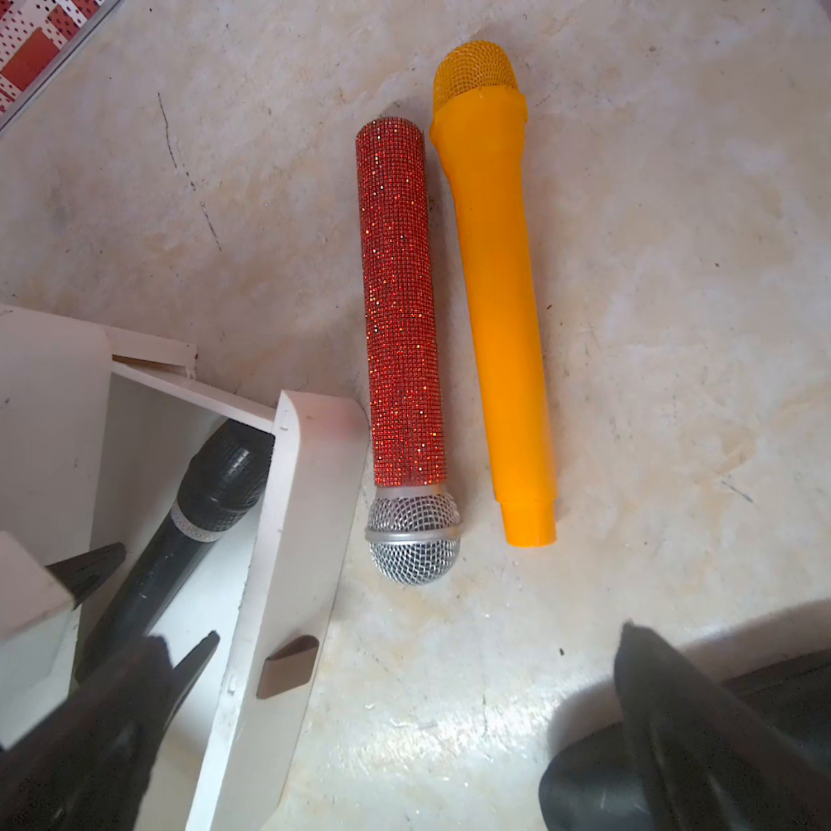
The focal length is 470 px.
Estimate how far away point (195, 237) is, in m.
0.355
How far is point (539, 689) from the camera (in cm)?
24.5
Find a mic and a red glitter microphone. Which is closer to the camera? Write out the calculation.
Mic: at (224, 480), depth ≈ 27.4 cm
Red glitter microphone: at (413, 526), depth ≈ 22.9 cm
Compare the depths: 22.9 < 27.4
Answer: red glitter microphone
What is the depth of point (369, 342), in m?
0.260
